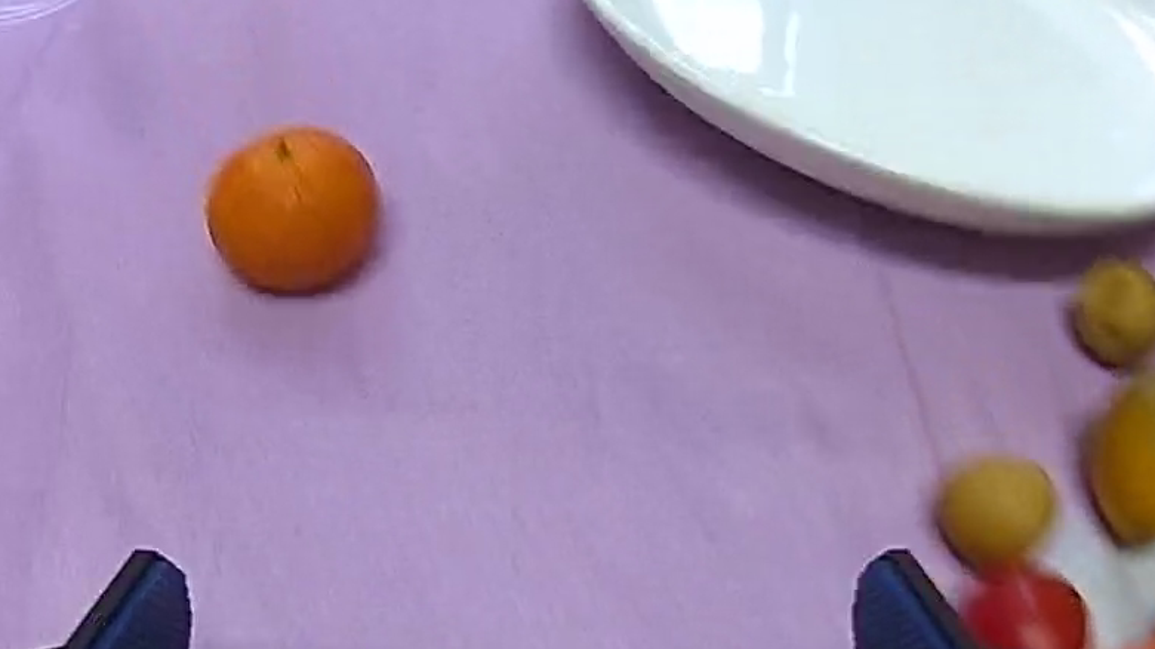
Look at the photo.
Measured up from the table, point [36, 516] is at zero centimetres.
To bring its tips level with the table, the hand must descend five centimetres.
